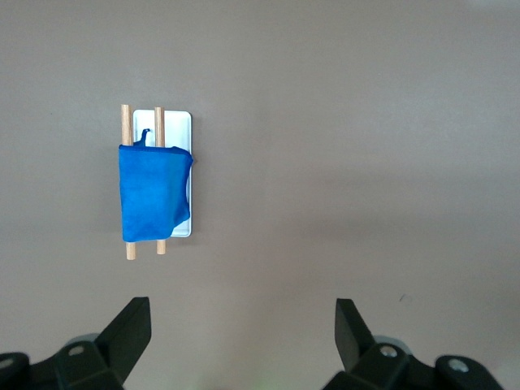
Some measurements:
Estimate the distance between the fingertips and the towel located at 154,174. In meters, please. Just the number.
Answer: 0.380
